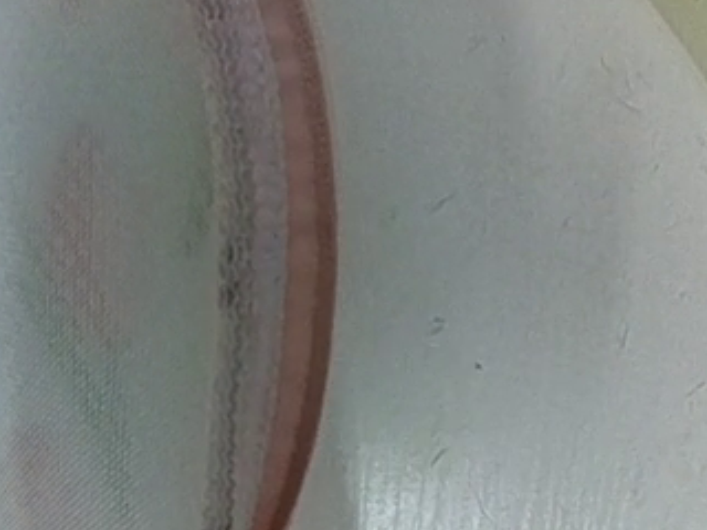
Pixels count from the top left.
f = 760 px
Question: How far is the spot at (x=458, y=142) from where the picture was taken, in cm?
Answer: Close to 15.8 centimetres.

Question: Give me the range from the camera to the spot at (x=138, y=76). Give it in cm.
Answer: Maybe 15.4 centimetres.

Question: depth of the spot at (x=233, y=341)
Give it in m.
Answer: The depth is 0.153 metres.

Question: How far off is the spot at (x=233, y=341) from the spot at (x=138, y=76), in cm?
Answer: approx 6.0 centimetres

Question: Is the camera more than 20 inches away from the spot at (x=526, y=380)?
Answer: no

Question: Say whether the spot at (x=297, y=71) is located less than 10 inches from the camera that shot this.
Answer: yes

